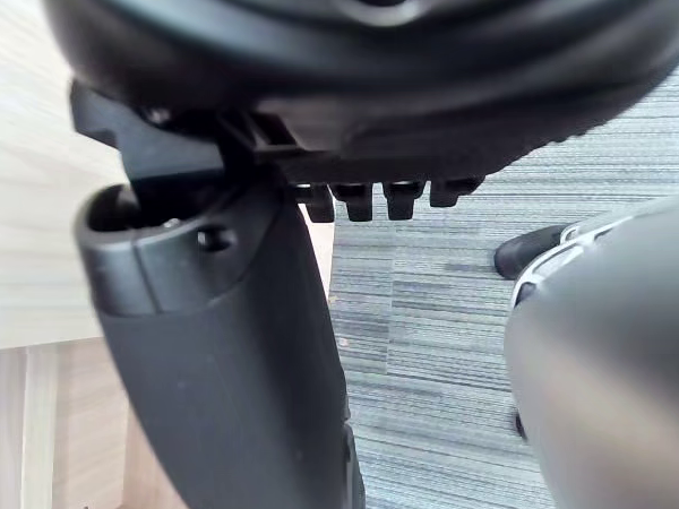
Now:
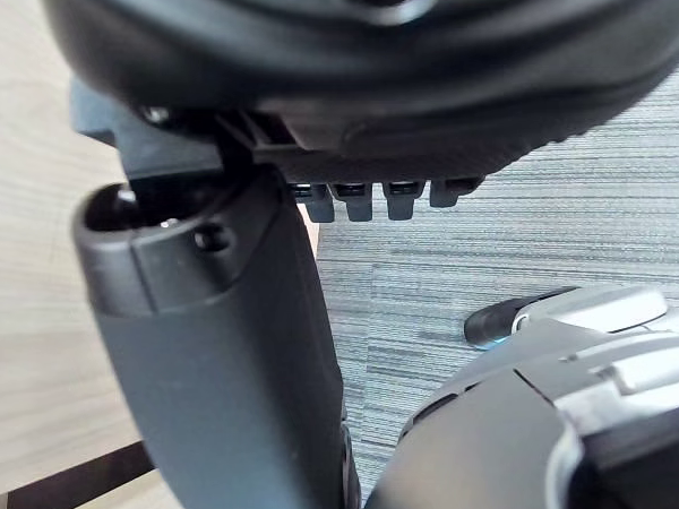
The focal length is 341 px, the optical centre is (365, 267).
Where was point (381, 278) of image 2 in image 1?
hidden
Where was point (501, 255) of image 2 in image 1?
[533, 181]
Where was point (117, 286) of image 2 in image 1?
on the gripper
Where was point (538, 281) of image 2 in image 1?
[570, 206]
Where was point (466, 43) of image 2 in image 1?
on the gripper
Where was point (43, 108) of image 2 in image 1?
out of view
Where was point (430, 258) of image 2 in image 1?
hidden
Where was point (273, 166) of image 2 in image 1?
on the gripper
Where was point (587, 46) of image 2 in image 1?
on the gripper
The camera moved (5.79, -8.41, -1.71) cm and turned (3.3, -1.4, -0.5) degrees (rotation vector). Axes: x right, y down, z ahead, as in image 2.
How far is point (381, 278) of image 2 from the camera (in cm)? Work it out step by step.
In image 1: hidden, so can't triangulate
Depth ≈ 61.9 cm
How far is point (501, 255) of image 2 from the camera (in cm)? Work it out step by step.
In image 1: (533, 181)
Lens distortion: small
Without the rotation = (533, 181) rotated by (-3.3, 1.4, 0.5) degrees = (542, 202)
Shift in y = 202 − 255 = -53 px
Pixels from centre = 202 − 267 = -65 px
Depth = (focal length × move down − pixels from centre × move ahead) ÷ shift = (341 × (-8.41) − (-65) × (-1.71)) ÷ (-53) = (-2867.81 − 111.15) ÷ (-53) = -2978.96 ÷ (-53) = 56.2 cm
